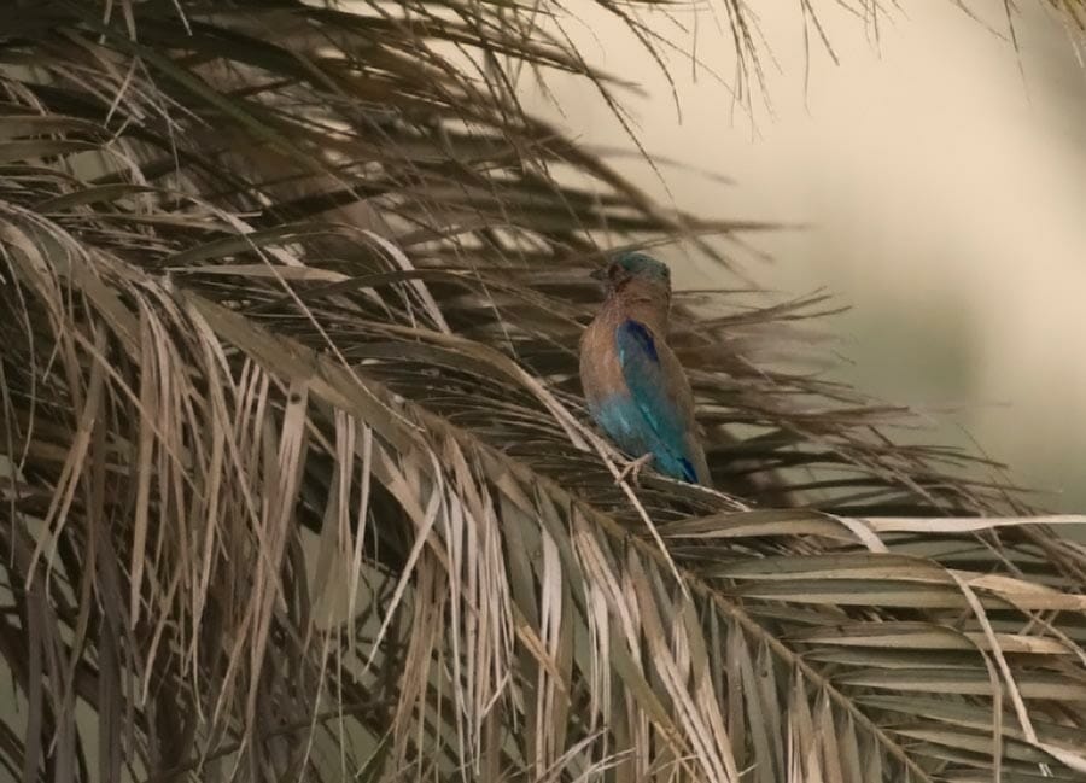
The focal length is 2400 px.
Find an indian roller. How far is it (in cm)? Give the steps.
Location: (641, 373)
Edge pixels: (617, 257), (665, 474)
Apparent size = √((665 - 617)² + (474 - 257)²) = 222 px
True size ≈ 22.0 cm
Distance from the camera = focal length · true size / apparent size = 2400 · 22.0 / 222 = 237.8 cm
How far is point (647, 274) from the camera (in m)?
2.471
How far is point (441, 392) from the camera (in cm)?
199.5
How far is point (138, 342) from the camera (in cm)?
192.1
